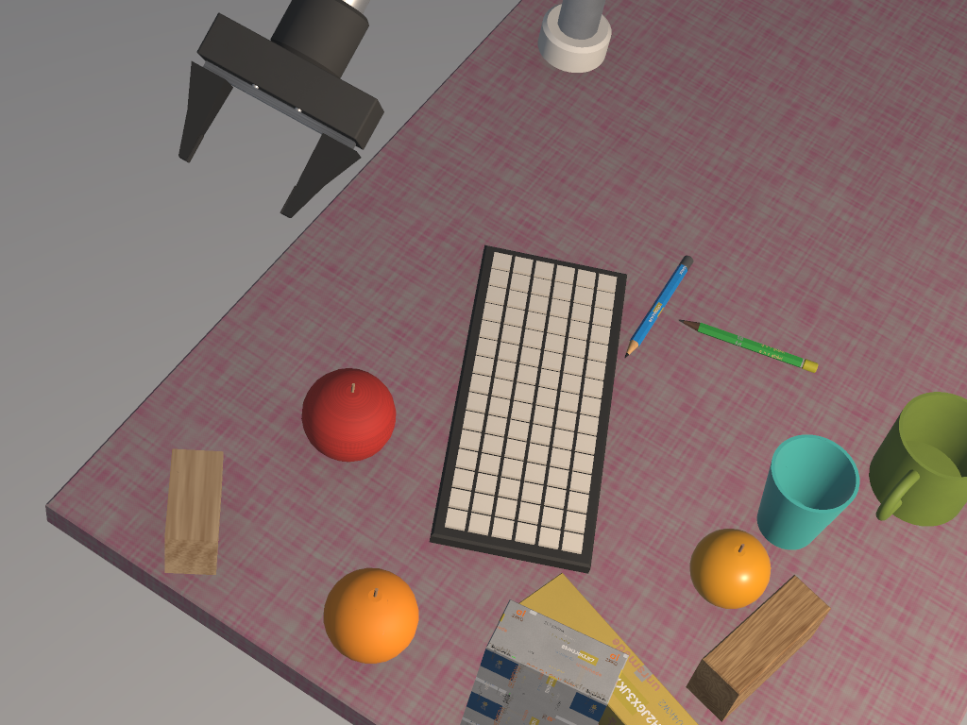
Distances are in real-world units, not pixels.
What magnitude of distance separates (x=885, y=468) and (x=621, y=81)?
0.486 m

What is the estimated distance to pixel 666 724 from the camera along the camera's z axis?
4.371 feet

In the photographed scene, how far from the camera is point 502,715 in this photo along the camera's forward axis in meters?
1.274

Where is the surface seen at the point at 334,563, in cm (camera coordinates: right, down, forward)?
(-11.7, 15.8, 141.0)

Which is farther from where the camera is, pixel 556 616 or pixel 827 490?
pixel 827 490

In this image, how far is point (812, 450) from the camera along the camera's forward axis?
145.5cm

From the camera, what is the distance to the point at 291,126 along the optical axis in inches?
97.92

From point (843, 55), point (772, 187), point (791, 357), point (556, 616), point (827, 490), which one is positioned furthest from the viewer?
point (843, 55)

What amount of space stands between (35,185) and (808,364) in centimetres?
120.4

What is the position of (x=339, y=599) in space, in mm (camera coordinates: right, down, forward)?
(-107, 176, 1329)

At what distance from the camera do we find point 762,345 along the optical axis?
158.0 cm

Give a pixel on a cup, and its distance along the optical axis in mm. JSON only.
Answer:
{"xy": [810, 485], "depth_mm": 1482}

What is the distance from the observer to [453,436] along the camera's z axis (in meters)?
1.475

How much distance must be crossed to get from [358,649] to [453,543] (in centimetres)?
14.0

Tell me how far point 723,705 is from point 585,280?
1.344 feet

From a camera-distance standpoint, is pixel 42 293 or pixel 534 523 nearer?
pixel 534 523

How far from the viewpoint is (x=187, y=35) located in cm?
255.4

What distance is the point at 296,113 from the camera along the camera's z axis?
1.252 meters

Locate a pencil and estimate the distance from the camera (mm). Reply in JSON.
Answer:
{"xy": [659, 304], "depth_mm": 1589}
